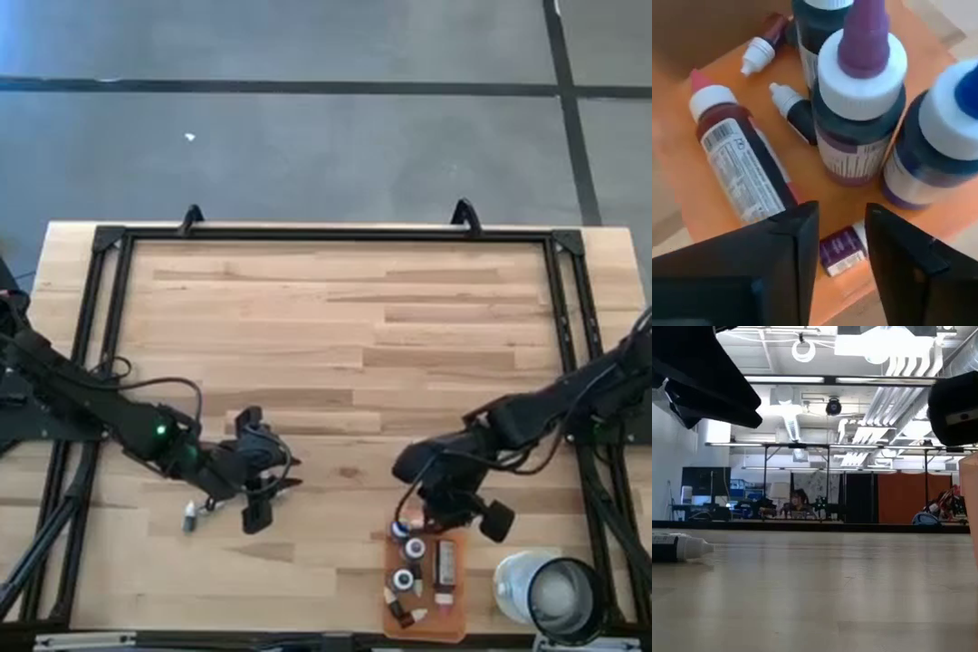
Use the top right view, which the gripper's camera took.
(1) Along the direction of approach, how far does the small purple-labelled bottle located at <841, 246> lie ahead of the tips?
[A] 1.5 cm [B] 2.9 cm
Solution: [B] 2.9 cm
